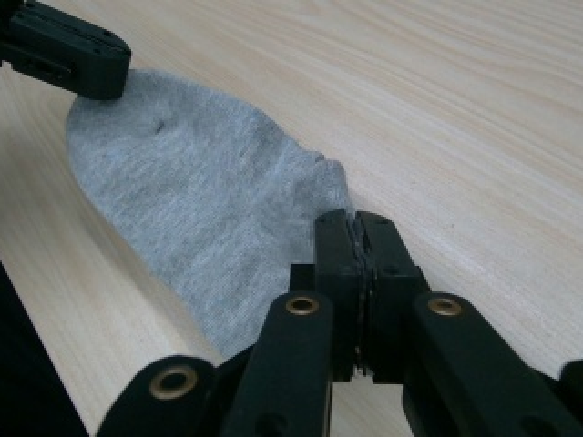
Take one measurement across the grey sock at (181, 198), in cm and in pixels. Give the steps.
Real span ≈ 7.3 cm
Endpoints: (141, 254), (249, 105)
Apparent span = √((249 - 141)² + (254 - 105)²) = 184 px
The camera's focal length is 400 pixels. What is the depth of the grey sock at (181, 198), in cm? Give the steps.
Depth = focal length × real span / apparent span = 400 × 7.3 / 184 = 15.9 cm
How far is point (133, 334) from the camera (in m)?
0.172
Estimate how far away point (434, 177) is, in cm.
18.7
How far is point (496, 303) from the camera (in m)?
0.154
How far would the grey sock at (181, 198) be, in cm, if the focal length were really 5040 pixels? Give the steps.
Depth = focal length × real span / apparent span = 5040 × 7.3 / 184 = 200.0 cm
